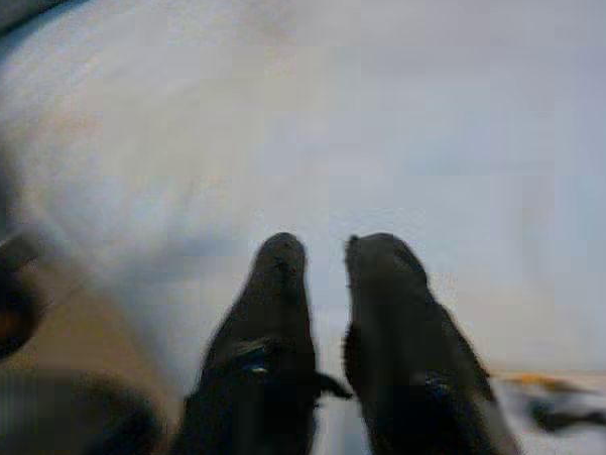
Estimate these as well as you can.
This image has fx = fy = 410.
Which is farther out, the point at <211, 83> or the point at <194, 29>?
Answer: The point at <194, 29>
